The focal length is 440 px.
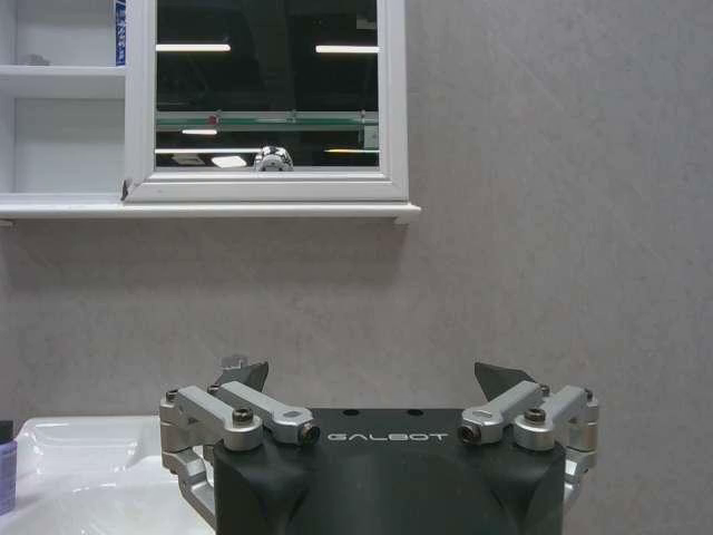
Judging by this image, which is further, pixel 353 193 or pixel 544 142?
pixel 544 142

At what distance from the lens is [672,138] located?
865 millimetres

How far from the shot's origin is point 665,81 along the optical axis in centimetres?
86.7

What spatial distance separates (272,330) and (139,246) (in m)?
0.300

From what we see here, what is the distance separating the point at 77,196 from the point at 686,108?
3.823 ft

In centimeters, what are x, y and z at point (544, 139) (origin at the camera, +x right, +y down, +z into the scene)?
(38.4, -26.0, 85.8)

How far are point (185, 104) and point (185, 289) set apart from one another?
1.101 ft

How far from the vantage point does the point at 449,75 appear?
856 millimetres

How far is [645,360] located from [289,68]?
2.887ft

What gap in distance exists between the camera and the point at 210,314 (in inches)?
32.66

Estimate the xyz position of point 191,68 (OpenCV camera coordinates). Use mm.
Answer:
(-279, -355, 757)

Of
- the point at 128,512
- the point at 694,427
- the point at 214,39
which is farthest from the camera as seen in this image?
the point at 694,427

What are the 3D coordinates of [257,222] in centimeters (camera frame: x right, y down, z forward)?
(-17.8, -9.3, 83.7)

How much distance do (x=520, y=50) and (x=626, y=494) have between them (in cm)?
90.0

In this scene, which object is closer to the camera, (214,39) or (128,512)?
(128,512)

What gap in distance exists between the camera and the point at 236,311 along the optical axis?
0.831 metres

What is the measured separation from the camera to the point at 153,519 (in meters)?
0.683

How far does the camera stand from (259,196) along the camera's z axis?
729 mm

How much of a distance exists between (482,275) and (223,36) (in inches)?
25.51

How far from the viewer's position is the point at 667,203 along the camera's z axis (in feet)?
2.826

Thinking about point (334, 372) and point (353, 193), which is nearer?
point (353, 193)

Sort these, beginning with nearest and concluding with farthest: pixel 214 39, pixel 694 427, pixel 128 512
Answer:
pixel 128 512, pixel 214 39, pixel 694 427

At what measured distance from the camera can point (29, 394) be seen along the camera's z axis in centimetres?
81.8
